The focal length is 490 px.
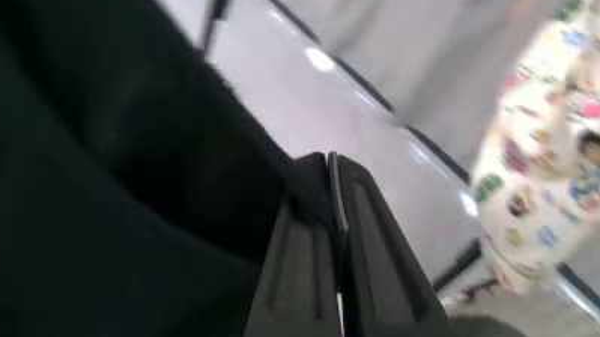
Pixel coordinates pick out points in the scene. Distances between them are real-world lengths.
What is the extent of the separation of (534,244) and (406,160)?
43.60 inches

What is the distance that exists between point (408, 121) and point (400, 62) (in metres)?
0.209

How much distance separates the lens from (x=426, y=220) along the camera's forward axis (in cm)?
155.8

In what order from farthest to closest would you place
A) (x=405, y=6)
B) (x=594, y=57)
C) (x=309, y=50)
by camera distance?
(x=309, y=50), (x=405, y=6), (x=594, y=57)

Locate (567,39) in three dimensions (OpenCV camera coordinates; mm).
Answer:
(386, -186, 716)

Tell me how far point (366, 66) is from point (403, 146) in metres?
0.340

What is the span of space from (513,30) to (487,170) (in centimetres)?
91.8

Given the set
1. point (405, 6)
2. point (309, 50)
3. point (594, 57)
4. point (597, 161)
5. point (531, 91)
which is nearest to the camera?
point (597, 161)

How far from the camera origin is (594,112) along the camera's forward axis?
0.543 metres

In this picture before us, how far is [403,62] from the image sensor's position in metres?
1.730

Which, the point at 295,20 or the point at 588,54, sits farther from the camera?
the point at 295,20

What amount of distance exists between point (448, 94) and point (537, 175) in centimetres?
110.0

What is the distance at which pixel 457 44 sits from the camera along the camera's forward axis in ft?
5.134

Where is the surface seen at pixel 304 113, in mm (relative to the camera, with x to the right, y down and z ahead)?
(14, -186, 1666)

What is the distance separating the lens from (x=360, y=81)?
1.870 m

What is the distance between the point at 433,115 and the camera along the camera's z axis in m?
1.742

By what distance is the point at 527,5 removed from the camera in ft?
4.614

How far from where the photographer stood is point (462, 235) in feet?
5.151

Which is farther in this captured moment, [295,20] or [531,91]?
[295,20]

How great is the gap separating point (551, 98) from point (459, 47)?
0.931 metres

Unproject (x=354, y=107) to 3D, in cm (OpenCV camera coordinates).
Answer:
(19.4, -21.9, 177.5)

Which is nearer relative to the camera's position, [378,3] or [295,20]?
[378,3]

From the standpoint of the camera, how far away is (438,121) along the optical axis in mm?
1742
